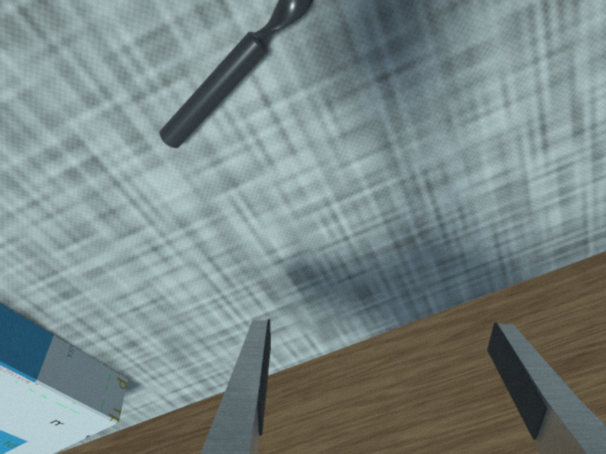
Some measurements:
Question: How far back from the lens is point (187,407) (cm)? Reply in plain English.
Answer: The depth is 61.1 cm.

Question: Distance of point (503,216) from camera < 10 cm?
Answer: No

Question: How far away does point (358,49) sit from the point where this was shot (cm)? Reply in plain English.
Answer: The camera is 12.7 cm from point (358,49).

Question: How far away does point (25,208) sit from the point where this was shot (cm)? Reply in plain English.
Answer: Around 14.7 cm.

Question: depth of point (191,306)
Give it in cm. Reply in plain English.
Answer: 18.4 cm.

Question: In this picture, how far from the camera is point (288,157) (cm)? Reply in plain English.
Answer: The depth is 14.6 cm.

